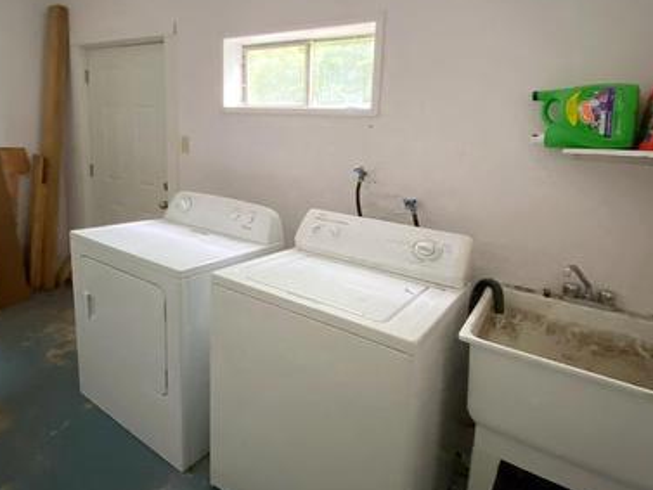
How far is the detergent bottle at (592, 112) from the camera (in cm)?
140.1
